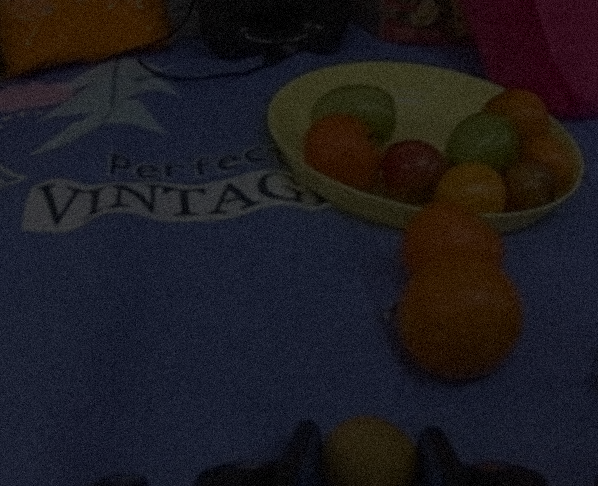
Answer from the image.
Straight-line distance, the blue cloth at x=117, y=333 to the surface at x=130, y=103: 211mm.
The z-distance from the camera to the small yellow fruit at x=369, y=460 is 136mm.
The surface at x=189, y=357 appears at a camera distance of 198mm.
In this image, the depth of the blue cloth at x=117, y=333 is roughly 204mm.
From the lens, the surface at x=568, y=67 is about 358mm away.
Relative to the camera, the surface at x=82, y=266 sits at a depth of 234mm.
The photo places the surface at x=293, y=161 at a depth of 285mm.
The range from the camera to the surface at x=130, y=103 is 367mm.
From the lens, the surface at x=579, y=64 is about 366mm away.
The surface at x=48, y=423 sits 168mm from the camera.
